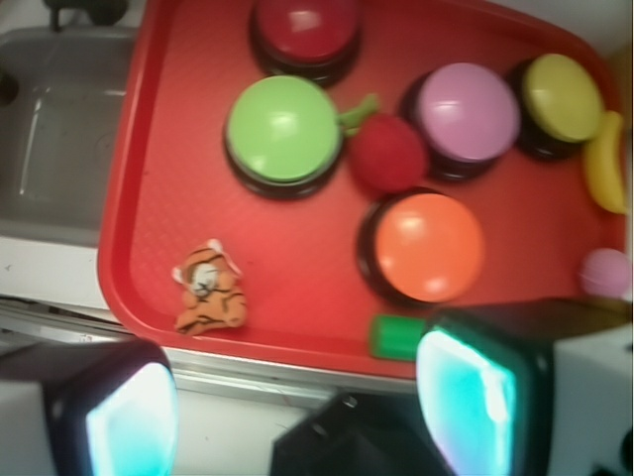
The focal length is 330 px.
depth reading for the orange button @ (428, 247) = 9 inches.
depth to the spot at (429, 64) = 10 inches.
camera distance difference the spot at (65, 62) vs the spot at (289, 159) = 2 inches.
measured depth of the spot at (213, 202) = 10 inches.
